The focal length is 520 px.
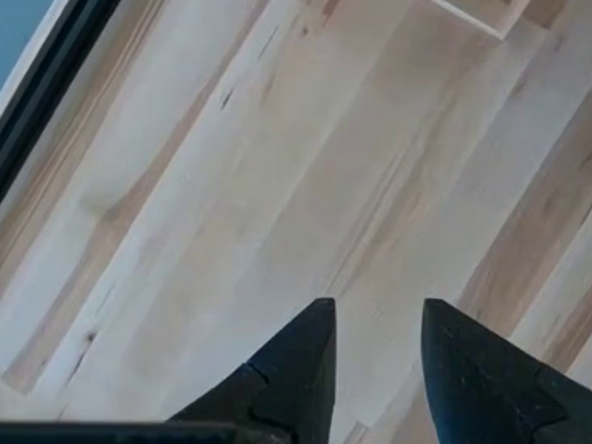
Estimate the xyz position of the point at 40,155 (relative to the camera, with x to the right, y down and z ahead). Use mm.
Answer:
(-187, -49, 396)

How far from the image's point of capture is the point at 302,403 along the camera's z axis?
2.49 inches

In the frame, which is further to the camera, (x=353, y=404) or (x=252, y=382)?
(x=353, y=404)

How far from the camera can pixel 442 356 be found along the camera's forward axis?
8.7 cm

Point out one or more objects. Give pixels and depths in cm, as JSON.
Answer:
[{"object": "black frame rail", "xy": [0, 149], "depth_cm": 38.9}]

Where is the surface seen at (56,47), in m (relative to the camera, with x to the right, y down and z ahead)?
(-0.169, -0.124, 0.383)

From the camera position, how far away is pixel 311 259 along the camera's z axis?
36.3 cm

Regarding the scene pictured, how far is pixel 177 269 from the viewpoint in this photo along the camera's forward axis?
0.38 m

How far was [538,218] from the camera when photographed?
1.109ft

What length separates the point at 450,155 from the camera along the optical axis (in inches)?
13.74

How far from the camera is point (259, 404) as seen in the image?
0.06 metres

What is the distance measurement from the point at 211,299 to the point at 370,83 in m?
0.19

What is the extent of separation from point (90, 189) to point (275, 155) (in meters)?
0.14

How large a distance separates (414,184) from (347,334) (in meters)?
0.11

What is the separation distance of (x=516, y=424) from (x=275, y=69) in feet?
1.11

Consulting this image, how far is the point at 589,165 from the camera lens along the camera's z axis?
0.33m

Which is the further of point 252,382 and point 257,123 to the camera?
point 257,123
